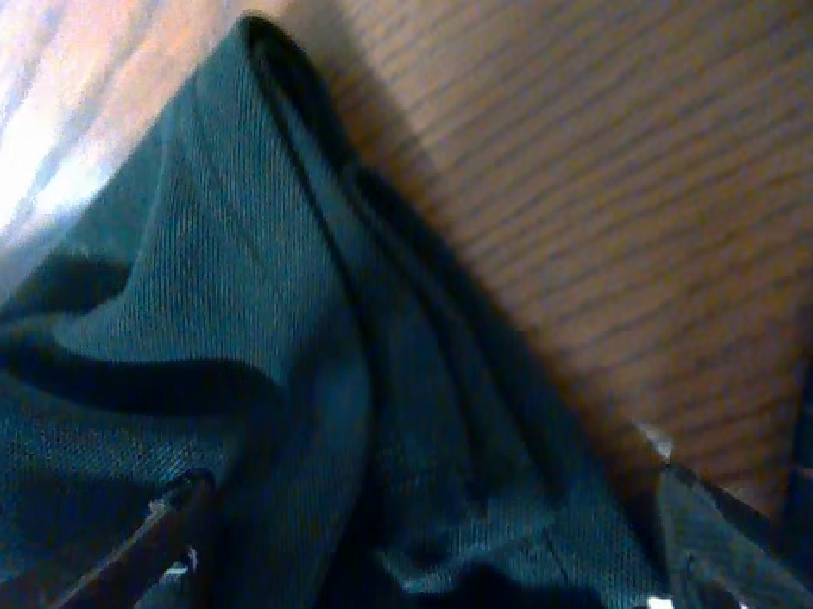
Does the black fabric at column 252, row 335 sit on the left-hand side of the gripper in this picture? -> Yes
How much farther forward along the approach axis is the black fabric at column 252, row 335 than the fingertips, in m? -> Approx. 0.027 meters
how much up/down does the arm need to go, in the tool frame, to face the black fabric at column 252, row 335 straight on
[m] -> 0.020 meters up
